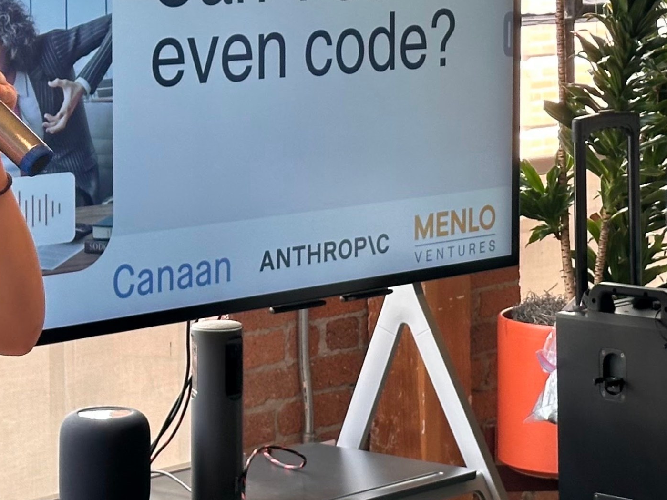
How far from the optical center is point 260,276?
2466 millimetres

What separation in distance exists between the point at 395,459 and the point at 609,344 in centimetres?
48

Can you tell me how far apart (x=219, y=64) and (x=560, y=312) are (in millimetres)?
1071

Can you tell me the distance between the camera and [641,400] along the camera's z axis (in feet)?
9.49

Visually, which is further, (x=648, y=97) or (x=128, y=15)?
(x=648, y=97)

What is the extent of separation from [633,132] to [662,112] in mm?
498

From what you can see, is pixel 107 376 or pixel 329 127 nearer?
pixel 329 127

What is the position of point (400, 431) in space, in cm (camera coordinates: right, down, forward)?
(13, 36, 336)

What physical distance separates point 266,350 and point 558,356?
1.89 feet

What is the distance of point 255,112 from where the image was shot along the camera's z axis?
2422 mm

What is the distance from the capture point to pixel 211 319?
8.81ft

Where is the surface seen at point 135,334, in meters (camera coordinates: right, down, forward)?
(-0.36, 0.15, 3.14)

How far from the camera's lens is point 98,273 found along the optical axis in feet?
7.59

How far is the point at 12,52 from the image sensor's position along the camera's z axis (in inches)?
85.9

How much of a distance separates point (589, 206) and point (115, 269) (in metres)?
1.87

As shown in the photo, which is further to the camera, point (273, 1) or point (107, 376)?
point (107, 376)

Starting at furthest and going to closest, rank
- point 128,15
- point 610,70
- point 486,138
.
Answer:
point 610,70, point 486,138, point 128,15

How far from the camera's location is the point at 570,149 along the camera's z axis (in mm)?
3490

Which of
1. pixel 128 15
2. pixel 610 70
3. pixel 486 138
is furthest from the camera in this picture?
pixel 610 70

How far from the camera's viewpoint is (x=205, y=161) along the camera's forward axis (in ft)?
7.83

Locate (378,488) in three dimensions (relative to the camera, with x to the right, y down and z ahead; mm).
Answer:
(68, 355, 2520)

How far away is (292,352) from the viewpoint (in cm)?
328

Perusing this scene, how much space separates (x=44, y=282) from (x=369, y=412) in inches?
31.5
